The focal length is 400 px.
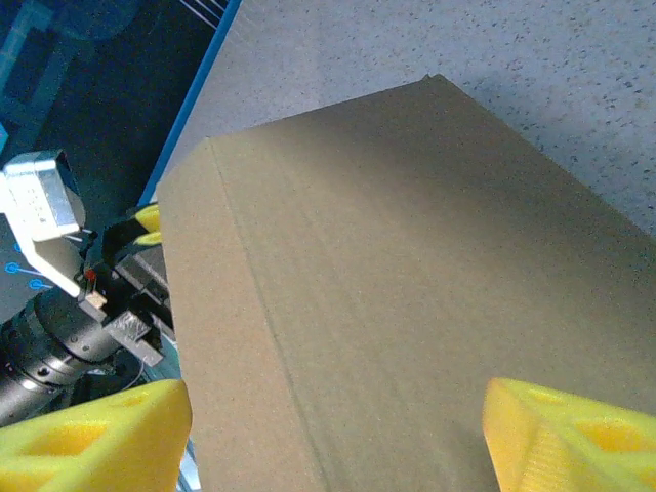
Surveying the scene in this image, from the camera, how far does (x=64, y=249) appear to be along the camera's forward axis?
0.782 feet

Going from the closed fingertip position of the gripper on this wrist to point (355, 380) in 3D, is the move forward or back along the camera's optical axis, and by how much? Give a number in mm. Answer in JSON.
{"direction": "forward", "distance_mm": 51}

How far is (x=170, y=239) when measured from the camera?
0.735ft

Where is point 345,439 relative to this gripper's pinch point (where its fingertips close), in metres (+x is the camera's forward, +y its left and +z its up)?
(0.039, -0.004, -0.028)

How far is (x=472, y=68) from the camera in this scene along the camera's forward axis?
0.318 m

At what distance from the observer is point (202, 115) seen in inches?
25.05

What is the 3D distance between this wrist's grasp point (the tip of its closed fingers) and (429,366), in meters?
0.062

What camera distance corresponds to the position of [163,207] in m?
0.244

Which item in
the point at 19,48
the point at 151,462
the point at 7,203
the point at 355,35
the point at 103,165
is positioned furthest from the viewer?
the point at 103,165

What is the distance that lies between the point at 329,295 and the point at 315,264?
0.017 metres

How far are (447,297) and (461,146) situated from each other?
0.101m

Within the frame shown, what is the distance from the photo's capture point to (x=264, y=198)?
20.5cm

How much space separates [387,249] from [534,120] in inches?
6.71

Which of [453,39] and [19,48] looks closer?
[453,39]

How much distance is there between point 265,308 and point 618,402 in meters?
0.129

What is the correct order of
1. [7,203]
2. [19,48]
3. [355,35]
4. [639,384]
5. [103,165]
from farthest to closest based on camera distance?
1. [103,165]
2. [19,48]
3. [355,35]
4. [7,203]
5. [639,384]

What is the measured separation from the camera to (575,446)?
0.061 meters

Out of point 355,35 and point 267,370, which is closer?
point 267,370

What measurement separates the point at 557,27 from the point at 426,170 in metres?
0.174

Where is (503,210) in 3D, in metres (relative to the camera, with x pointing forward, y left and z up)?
(0.188, -0.082, 0.019)

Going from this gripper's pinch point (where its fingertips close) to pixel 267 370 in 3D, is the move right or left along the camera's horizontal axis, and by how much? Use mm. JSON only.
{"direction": "left", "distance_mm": 25}

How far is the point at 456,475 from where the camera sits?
120 millimetres

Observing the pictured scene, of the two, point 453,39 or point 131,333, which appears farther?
point 453,39

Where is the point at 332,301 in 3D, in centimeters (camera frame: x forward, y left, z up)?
(16.5, -0.1, -2.1)

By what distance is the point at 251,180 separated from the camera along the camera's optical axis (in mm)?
215

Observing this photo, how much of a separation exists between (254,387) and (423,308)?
72mm

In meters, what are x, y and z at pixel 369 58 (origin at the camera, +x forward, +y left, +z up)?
(0.405, -0.041, 0.194)
